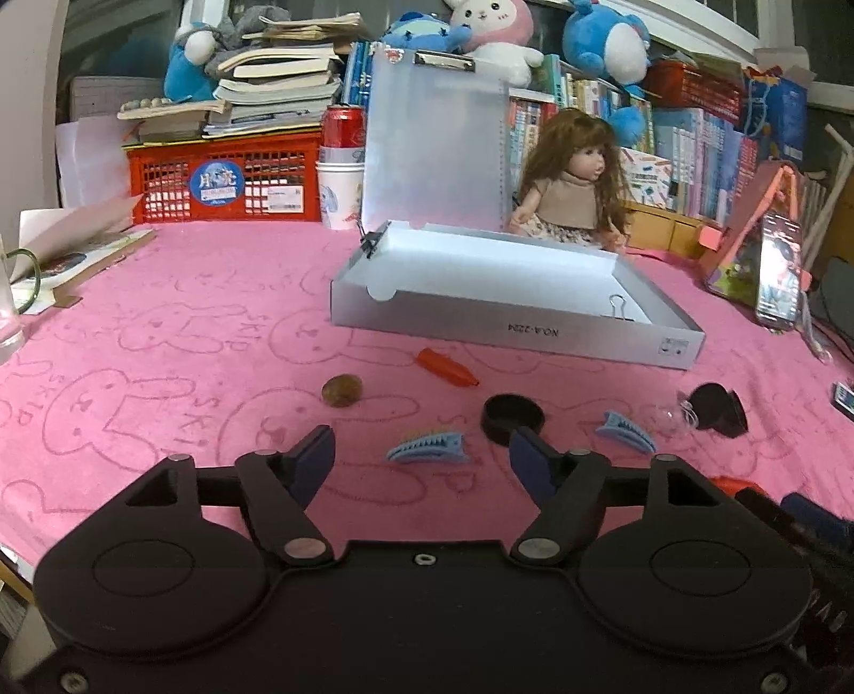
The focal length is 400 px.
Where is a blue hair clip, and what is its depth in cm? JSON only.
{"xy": [437, 447], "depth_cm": 18.2}
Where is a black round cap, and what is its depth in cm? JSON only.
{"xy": [508, 410], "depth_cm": 21.3}
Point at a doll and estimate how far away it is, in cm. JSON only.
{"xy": [574, 179], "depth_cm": 53.9}
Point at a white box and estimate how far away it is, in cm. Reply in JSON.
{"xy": [449, 283], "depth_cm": 38.7}
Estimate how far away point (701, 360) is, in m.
0.307
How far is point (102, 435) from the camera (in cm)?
16.2
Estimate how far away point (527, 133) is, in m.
0.588
